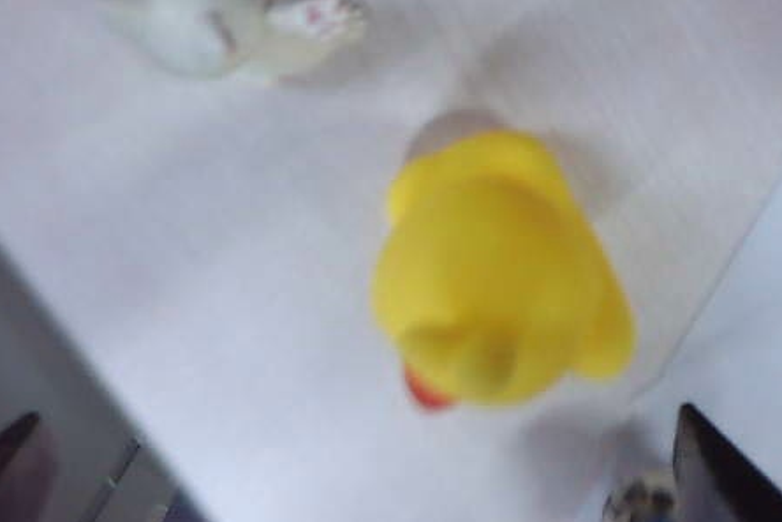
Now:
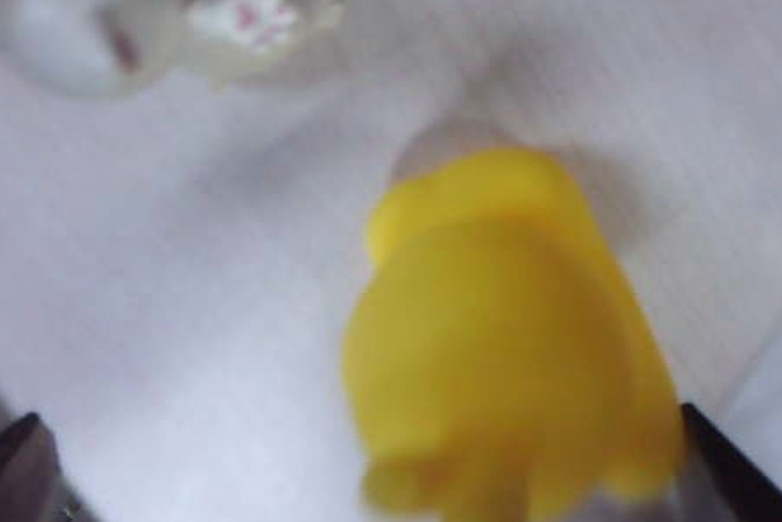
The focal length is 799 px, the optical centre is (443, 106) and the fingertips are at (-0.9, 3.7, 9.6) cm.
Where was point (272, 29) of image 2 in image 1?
[331, 23]
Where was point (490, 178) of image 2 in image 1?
[485, 151]
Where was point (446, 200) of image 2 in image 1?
[451, 171]
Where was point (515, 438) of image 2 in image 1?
[507, 322]
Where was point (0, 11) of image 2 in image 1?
[137, 13]
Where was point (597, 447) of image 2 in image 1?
[567, 337]
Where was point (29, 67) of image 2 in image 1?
[154, 55]
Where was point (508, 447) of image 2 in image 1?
[502, 327]
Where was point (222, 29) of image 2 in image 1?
[296, 24]
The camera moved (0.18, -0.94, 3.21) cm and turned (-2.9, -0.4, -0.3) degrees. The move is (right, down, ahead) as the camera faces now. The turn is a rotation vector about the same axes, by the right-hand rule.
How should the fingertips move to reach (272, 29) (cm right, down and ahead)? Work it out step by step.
Match in image 1: (331, 23)
Lens distortion: small
Corrected for the turn = (331, 23) rotated by (2.9, 0.4, 0.3) degrees = (337, -19)
Shift in x = 337 - 272 = 65 px
Pixels from centre = 337 - 443 = -106 px
Depth = (focal length * move right - pixels from centre * move ahead) / shift = (799 * 0.18 - (-106) * 3.21) / 65 = (143.82 - (-340.26)) / 65 = 484.08 / 65 = 7.4 cm
Right of the camera = (x - centre x) * depth / focal length = (272 - 443) * 7.4 / 799 = -1.6 cm
Down from the camera = (y - centre y) * depth / focal length = (29 - 106) * 7.4 / 799 = -0.7 cm
Offset = (right, down, depth) - fingertips = (-1.6, -0.7, 7.4) - (-0.9, 3.7, 9.6) = (-0.7, -4.4, -2.2) cm
Between the fingers? no
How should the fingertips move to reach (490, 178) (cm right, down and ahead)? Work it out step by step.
Match in image 1: (485, 151)
Lens distortion: small
Corrected for the turn = (485, 151) rotated by (2.9, 0.4, 0.3) degrees = (490, 111)
Shift in y = 111 - 178 = -67 px
Pixels from centre = 111 - 106 = 5 px
Depth = (focal length * move down - pixels from centre * move ahead) / shift = (799 * (-0.94) - 5 * 3.21) / (-67) = (-751.06 - 16.05) / (-67) = -767.11 / (-67) = 11.4 cm
Right of the camera = (x - centre x) * depth / focal length = (490 - 443) * 11.4 / 799 = 0.7 cm
Down from the camera = (y - centre y) * depth / focal length = (178 - 106) * 11.4 / 799 = 1.0 cm
Offset = (right, down, depth) - fingertips = (0.7, 1.0, 11.4) - (-0.9, 3.7, 9.6) = (1.6, -2.7, 1.8) cm
Between the fingers? no
